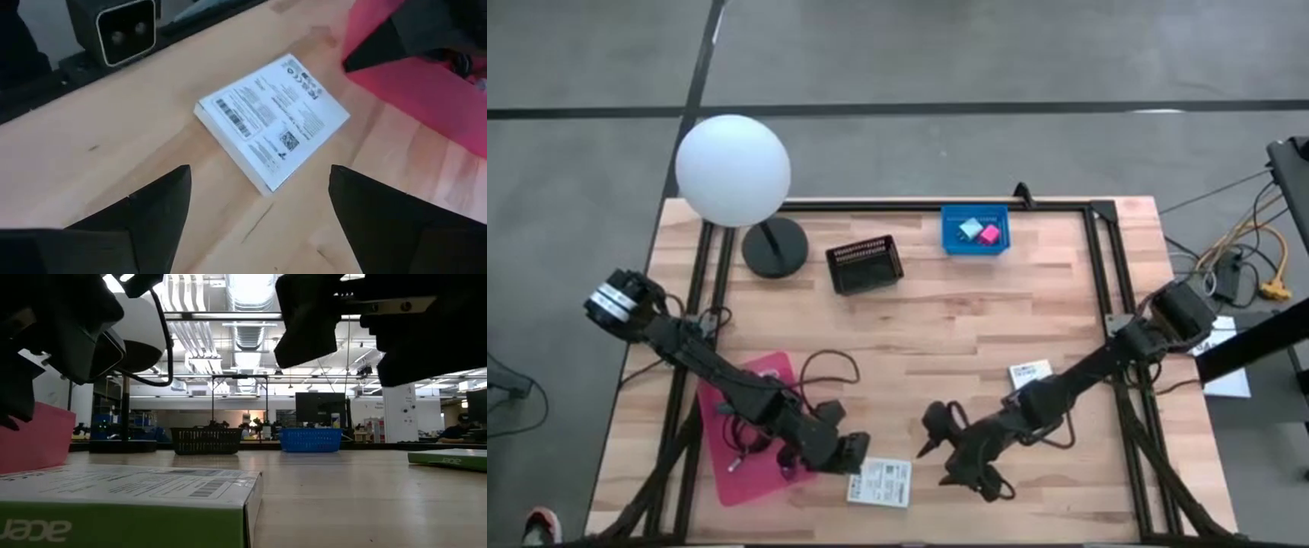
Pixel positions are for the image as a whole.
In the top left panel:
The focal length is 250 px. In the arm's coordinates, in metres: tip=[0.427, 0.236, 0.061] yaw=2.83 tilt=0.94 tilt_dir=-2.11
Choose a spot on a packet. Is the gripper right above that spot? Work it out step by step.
Packet: pixel (272, 121)
Spot straight below the gripper: (226, 214)
Gap right in the picture ≈ 0.030 m
Gap up in the picture ≈ 0.070 m
Picture right, in the arm's axes = (cos(yaw), sin(yaw)) = (cos(2.83), sin(2.83)) = (-0.952, 0.307)
Picture up, in the arm's axes = (-sin(yaw), cos(yaw)) = (-0.307, -0.952)
Move = gap right × picture right + gap up × picture up = 0.030 × (-0.952, 0.307) + 0.070 × (-0.307, -0.952) = (-0.050, -0.057) m
Goal = tip + move = (0.427, 0.236) + (-0.050, -0.057) = (0.377, 0.179) m
Length of the move = √((-0.050)² + (-0.057)²) = 0.076 m
Lined up (within 0.02 m)? 0.076 ≥ 0.02, so no
